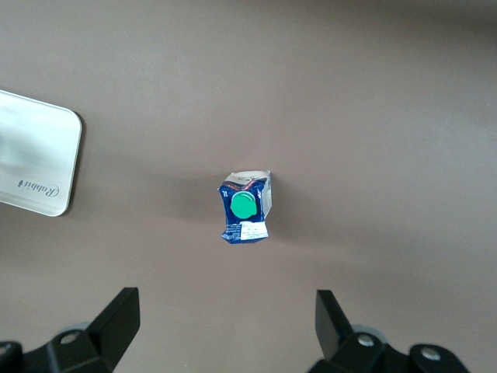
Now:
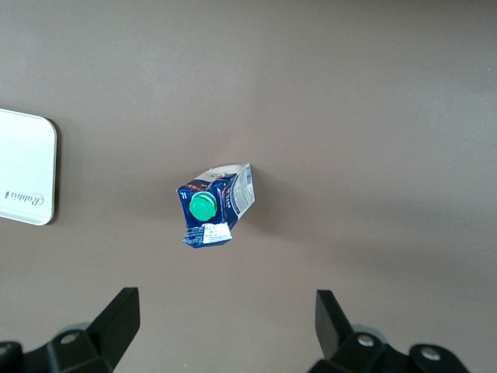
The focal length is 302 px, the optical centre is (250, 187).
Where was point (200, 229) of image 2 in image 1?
[238, 226]
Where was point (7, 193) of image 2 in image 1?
[21, 181]
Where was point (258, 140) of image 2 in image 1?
[281, 149]
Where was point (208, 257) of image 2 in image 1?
[221, 258]
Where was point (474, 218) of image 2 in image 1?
[468, 235]
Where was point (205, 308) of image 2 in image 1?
[212, 308]
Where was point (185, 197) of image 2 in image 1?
[226, 196]
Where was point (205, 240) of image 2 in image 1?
[242, 237]
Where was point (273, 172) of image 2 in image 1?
[292, 180]
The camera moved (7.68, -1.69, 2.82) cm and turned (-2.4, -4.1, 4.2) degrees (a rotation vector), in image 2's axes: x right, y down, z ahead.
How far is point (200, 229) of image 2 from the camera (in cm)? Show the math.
In image 1: (238, 226)
Lens distortion: small
With the camera's turn undone = (238, 226) rotated by (2.4, 4.1, -4.2) degrees = (262, 213)
Shift in x = 262 - 200 = 62 px
Pixels from centre = 262 - 250 = 12 px
Depth = (focal length * move right - pixels from centre * move ahead) / shift = (302 * 7.68 - 12 * 2.82) / 62 = (2319.36 - 33.84) / 62 = 2285.52 / 62 = 36.9 cm
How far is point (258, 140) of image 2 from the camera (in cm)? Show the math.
In image 1: (281, 149)
Lens distortion: small
With the camera's turn undone = (281, 149) rotated by (2.4, 4.1, -4.2) degrees = (300, 133)
Shift in x = 300 - 258 = 42 px
Pixels from centre = 300 - 250 = 50 px
Depth = (focal length * move right - pixels from centre * move ahead) / shift = (302 * 7.68 - 50 * 2.82) / 42 = (2319.36 - 141) / 42 = 2178.36 / 42 = 51.9 cm
